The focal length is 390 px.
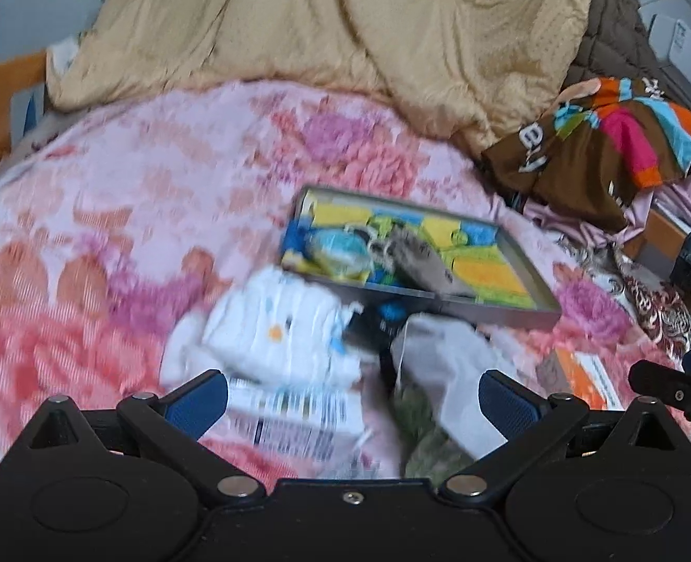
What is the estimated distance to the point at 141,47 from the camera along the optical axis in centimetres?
64.5

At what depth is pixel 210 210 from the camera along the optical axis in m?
0.426

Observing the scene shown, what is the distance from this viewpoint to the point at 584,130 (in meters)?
0.619

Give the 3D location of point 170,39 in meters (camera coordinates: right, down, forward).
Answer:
(-0.380, -0.520, 0.664)

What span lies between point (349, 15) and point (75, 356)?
2.862ft

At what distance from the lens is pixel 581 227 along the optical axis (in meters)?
0.612

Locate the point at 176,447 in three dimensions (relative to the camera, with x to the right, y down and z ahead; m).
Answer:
(-0.035, 0.034, 0.070)

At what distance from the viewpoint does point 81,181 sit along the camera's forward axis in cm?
29.7

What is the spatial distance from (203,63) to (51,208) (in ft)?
1.743

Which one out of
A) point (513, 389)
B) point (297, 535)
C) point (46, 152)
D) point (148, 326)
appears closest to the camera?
point (297, 535)

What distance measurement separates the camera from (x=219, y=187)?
18.91 inches

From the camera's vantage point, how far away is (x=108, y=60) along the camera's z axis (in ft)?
1.836

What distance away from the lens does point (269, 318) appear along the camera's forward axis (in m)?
0.290

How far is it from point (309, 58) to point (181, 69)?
252mm

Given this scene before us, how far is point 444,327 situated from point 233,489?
0.250 metres

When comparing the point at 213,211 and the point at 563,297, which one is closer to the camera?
the point at 213,211

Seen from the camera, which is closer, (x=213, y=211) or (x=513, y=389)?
(x=513, y=389)

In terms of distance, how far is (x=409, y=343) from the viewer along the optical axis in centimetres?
28.3

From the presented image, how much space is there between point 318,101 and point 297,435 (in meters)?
0.628

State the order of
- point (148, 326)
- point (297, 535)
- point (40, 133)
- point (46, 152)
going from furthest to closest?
1. point (40, 133)
2. point (46, 152)
3. point (148, 326)
4. point (297, 535)

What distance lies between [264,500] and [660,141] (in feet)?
2.781

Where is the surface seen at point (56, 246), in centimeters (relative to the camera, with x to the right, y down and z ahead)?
(-21.9, -2.6, 23.6)

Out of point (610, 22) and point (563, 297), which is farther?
point (610, 22)
